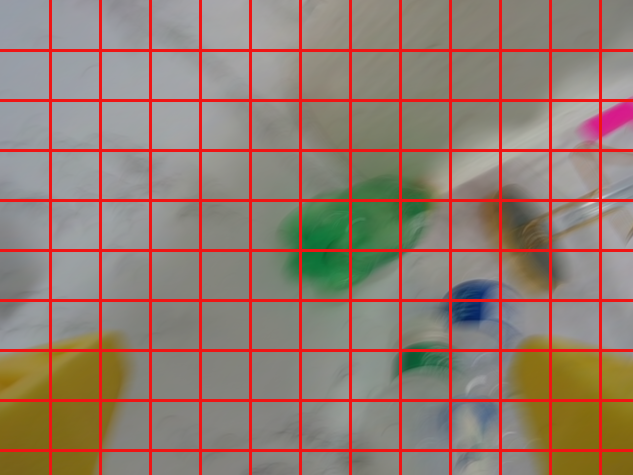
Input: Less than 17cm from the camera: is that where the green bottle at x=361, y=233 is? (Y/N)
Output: N
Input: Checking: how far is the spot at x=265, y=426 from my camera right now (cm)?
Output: About 20.0cm
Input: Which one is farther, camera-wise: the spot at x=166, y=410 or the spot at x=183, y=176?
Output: The spot at x=183, y=176
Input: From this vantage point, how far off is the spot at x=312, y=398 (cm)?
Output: About 22.4cm
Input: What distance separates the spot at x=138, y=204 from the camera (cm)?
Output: About 21.0cm
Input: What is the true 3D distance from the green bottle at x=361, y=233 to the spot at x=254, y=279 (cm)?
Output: About 7.0cm
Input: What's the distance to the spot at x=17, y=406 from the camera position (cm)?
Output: About 6.4cm
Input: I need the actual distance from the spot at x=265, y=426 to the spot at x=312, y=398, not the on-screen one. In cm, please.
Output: About 3.4cm
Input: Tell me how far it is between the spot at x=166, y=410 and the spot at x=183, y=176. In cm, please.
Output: About 13.1cm
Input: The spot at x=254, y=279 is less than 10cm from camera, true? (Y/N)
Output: N
